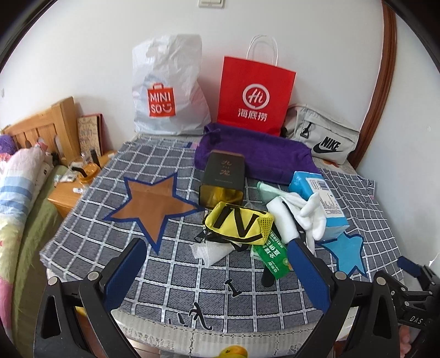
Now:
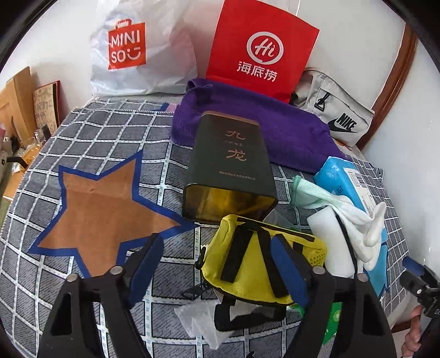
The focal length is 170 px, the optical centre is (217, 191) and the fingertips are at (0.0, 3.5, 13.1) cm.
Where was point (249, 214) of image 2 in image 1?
[233, 202]
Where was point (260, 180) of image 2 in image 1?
[234, 183]
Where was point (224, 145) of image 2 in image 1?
[219, 168]
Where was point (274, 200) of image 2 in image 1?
[243, 193]
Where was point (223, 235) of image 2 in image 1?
[216, 209]
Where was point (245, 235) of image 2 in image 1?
[228, 210]
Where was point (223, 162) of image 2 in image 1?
[217, 175]
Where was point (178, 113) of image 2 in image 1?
[197, 151]
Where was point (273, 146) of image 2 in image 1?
[255, 168]
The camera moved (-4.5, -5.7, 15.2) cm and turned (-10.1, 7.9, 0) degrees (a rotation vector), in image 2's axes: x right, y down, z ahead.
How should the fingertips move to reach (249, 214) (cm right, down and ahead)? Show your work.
In image 1: (233, 202)
Lens distortion: small
Corrected for the turn = (233, 202) rotated by (10.1, -7.9, 0) degrees = (209, 172)
Disparity in y = 172 − 214 = -42 px
Pixels from centre = 172 − 191 = -19 px
Depth = (focal length × move down − pixels from centre × move ahead) / disparity = (170 × (-5.7) − (-19) × 15.2) / (-42) = (-969 − (-288.8)) / (-42) = -680.2 / (-42) = 16.2 cm
Right of the camera = (x − centre x) × depth / focal length = (249 − 217) × 16.2 / 170 = 3.0 cm
Down from the camera = (y − centre y) × depth / focal length = (214 − 191) × 16.2 / 170 = 2.2 cm
Offset = (right, down, depth) − fingertips = (3.0, 2.2, 16.2) − (0.0, 3.5, 13.1) = (3.0, -1.3, 3.1) cm
If I closed now, would that point be between the fingertips? no
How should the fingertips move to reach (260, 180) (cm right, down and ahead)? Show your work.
In image 1: (234, 183)
Lens distortion: small
Corrected for the turn = (234, 183) rotated by (10.1, -7.9, 0) degrees = (211, 152)
Disparity in x = 211 − 260 = -49 px
Pixels from centre = 211 − 217 = -6 px
Depth = (focal length × move right − pixels from centre × move ahead) / disparity = (170 × (-4.5) − (-6) × 15.2) / (-49) = (-765 − (-91.2)) / (-49) = -673.8 / (-49) = 13.8 cm
Right of the camera = (x − centre x) × depth / focal length = (260 − 217) × 13.8 / 170 = 3.5 cm
Down from the camera = (y − centre y) × depth / focal length = (180 − 191) × 13.8 / 170 = -0.9 cm
Offset = (right, down, depth) − fingertips = (3.5, -0.9, 13.8) − (0.0, 3.5, 13.1) = (3.5, -4.4, 0.7) cm
If I closed now, would that point be between the fingertips? no
